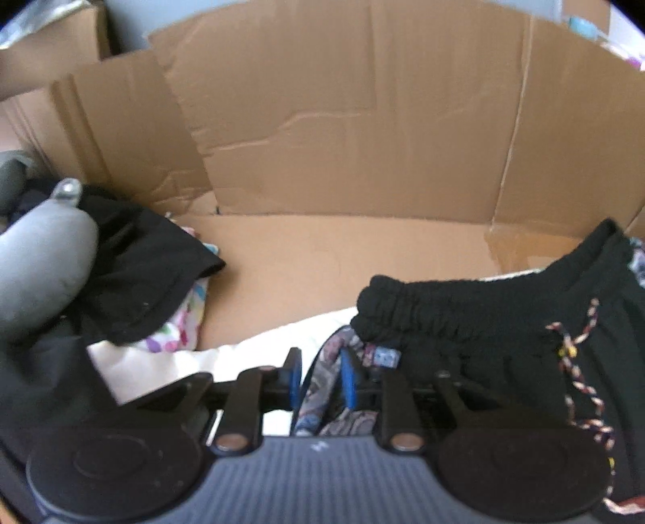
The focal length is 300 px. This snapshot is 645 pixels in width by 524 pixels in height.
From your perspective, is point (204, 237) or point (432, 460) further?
point (204, 237)

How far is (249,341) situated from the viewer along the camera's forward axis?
0.250 metres

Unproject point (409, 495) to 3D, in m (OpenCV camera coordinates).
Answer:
(0.016, 0.038, 0.043)

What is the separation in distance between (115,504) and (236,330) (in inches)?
9.45

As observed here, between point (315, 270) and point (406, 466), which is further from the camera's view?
point (315, 270)

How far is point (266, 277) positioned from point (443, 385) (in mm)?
236

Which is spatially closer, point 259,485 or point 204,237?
point 259,485

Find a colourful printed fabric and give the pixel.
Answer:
[182, 326]

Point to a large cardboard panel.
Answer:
(342,133)

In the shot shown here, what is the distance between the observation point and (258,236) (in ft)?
1.054

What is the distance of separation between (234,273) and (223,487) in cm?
27.6

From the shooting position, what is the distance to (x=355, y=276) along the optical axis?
28.7 centimetres

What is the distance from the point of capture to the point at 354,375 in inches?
4.29

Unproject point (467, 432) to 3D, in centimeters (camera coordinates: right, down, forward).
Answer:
(3.5, 3.5, 5.8)

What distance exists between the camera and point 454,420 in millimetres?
65

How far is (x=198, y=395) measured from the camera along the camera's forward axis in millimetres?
80

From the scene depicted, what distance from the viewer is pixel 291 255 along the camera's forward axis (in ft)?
1.008

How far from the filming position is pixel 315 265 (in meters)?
0.298

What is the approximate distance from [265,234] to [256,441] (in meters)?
0.280
